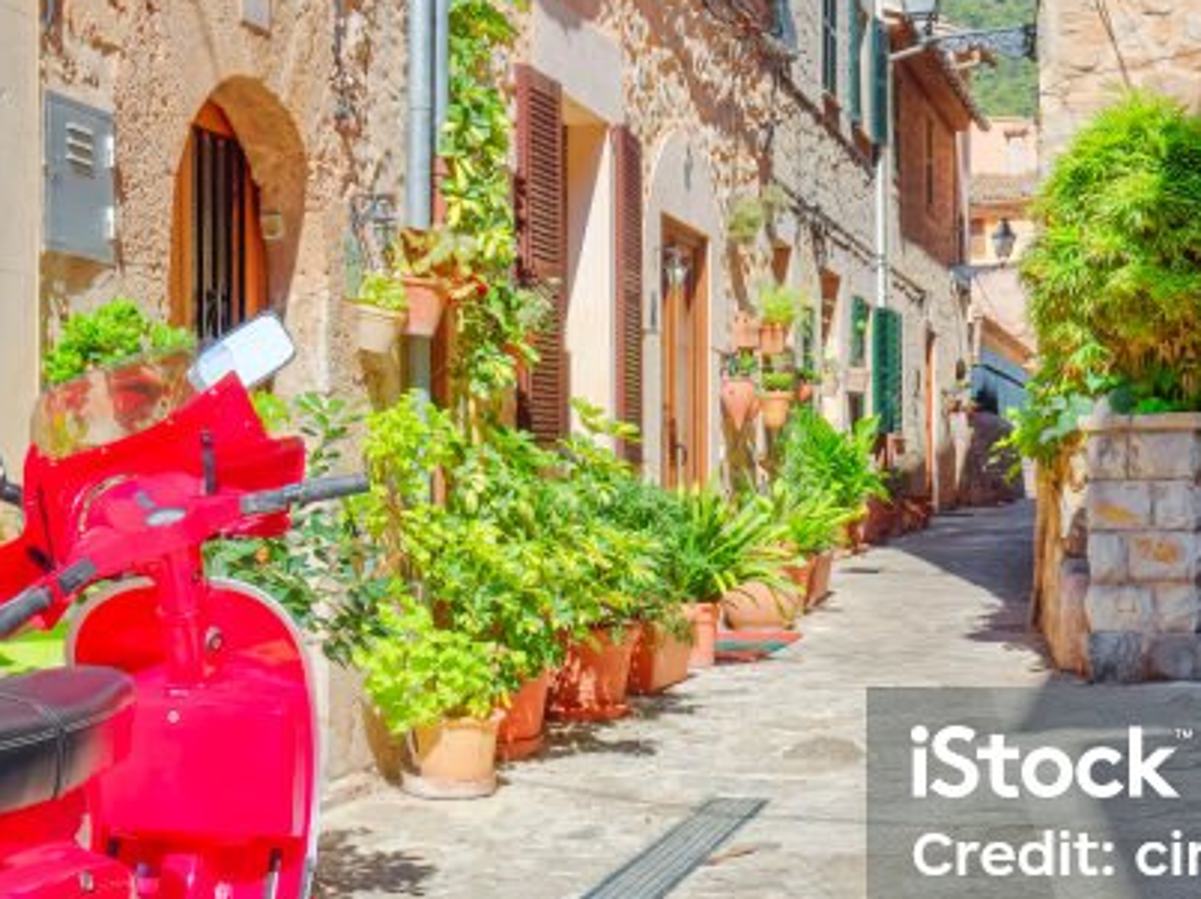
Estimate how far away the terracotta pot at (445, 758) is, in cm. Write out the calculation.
Endpoints: (403, 758), (499, 758)
Physical size: about 29.3 cm
Apparent size = 499 - 403 = 96 px
Focal length: about 2160 px
Depth = focal length * physical size / apparent size = 2160 * 29.3 / 96 = 659.2 cm
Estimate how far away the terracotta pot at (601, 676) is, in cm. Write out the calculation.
Endpoints: (597, 629), (596, 723)
Physical size: about 35.4 cm
Apparent size = sqrt((597 - 596)^2 + (723 - 629)^2) = 94 px
Depth = focal length * physical size / apparent size = 2160 * 35.4 / 94 = 813.4 cm
